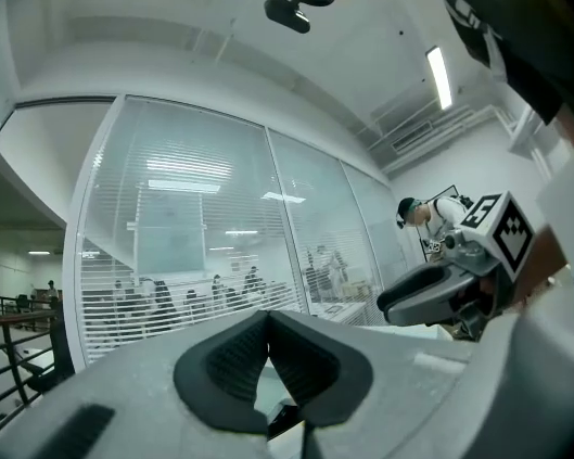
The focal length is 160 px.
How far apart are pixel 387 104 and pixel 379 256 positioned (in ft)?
8.371

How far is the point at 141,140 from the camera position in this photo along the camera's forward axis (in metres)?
0.613

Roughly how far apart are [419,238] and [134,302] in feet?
13.468

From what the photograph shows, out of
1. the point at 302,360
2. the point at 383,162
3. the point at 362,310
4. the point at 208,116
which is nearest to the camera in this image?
the point at 302,360

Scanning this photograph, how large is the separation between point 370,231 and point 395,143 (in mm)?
2307

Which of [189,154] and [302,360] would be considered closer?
[302,360]

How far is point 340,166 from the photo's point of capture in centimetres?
187.6

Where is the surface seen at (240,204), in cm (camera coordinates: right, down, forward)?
(-25.9, -14.1, 88.4)

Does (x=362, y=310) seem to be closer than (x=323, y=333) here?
No

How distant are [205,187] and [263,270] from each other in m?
0.543

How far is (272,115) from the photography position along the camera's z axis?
1.390m

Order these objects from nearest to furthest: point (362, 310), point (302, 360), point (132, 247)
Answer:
point (302, 360), point (132, 247), point (362, 310)

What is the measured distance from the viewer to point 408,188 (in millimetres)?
3087

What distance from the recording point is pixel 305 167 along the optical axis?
1.387m

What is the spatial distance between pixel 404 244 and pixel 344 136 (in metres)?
2.115

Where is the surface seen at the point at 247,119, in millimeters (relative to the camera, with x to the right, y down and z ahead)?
(-289, -868, 1129)

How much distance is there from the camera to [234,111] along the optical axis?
1.094 metres

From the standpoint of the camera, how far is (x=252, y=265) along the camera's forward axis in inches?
32.18

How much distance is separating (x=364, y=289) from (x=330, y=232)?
2.001ft

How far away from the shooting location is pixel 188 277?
2.031 ft

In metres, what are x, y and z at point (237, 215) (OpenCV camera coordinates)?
(-0.268, -0.077, 0.852)

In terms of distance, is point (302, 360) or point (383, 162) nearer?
point (302, 360)

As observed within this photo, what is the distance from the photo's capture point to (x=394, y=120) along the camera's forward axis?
2.556 meters
